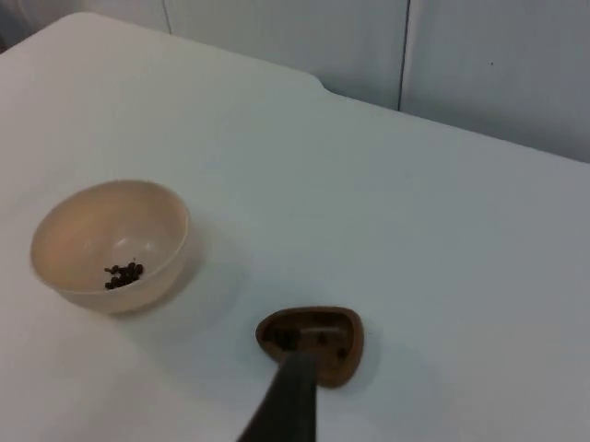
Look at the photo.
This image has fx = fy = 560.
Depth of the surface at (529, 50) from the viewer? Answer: 628 mm.
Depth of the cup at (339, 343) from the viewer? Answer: 498 mm.
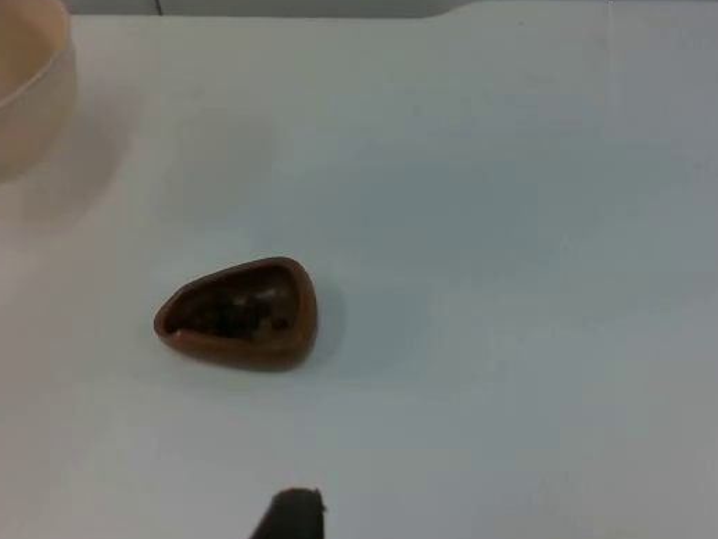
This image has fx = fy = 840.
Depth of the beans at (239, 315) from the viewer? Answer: 495 mm.
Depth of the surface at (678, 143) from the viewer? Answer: 593 mm.
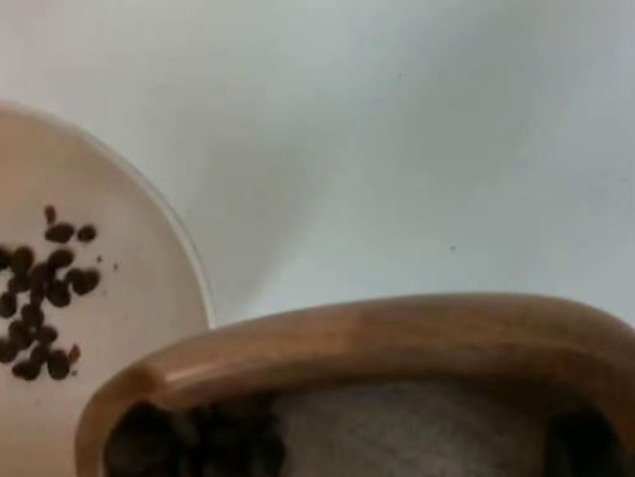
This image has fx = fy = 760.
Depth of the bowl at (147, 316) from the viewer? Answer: 365 mm.
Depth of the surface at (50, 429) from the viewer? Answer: 362 mm.
